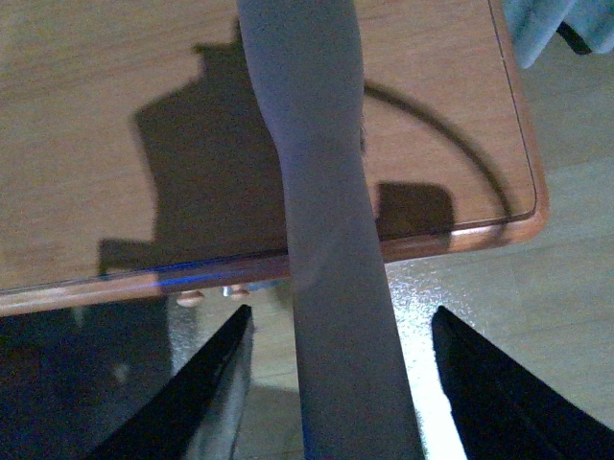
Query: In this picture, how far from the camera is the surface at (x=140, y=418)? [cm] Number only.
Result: 6.4
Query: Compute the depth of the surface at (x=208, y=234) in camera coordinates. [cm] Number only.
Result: 18.3
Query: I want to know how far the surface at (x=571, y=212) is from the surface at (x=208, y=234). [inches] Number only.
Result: 27.7
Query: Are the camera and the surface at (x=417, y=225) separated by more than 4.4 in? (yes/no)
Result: yes
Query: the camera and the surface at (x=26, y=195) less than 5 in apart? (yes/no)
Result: no
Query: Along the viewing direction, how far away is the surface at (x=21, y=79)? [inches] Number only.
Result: 8.6
